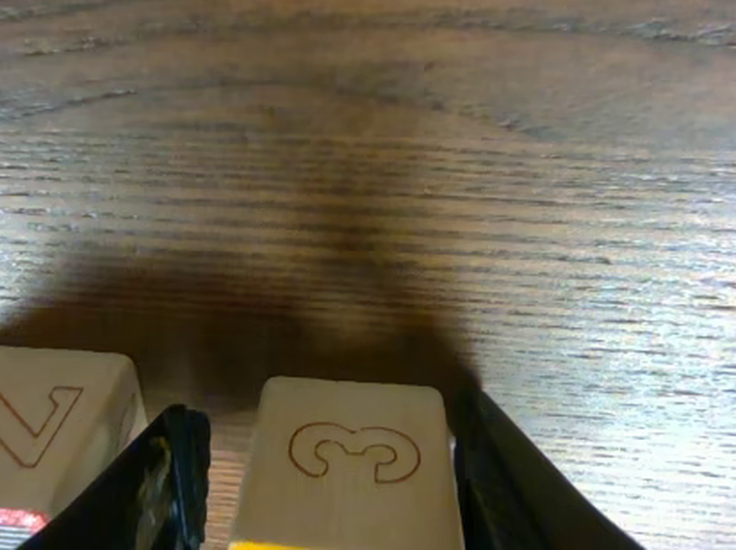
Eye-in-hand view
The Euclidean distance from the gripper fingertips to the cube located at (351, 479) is 2 cm.
